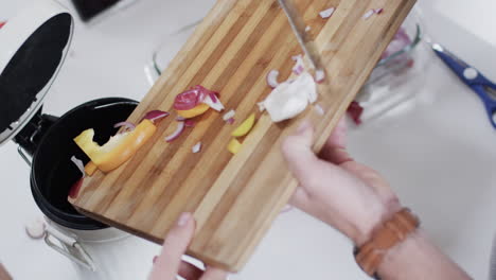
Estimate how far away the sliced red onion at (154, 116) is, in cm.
77.3
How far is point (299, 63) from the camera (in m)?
0.73
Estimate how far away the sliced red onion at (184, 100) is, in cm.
74.1
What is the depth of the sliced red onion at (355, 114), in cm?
100.3
